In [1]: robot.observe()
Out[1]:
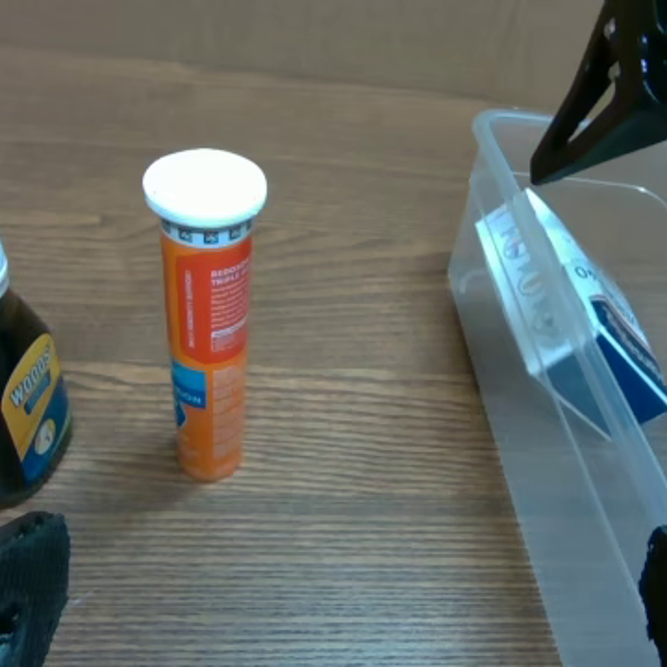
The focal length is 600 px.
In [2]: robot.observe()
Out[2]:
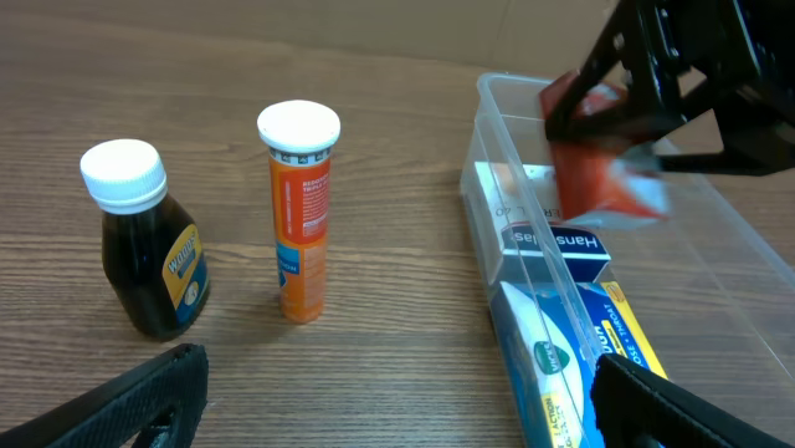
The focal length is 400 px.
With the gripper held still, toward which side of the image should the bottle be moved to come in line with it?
right

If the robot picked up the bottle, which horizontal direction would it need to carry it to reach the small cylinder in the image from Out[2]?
right

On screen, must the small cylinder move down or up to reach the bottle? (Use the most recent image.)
down

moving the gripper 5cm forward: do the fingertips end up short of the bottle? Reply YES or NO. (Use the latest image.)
YES

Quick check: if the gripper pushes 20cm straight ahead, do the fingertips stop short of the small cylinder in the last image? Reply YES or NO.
NO

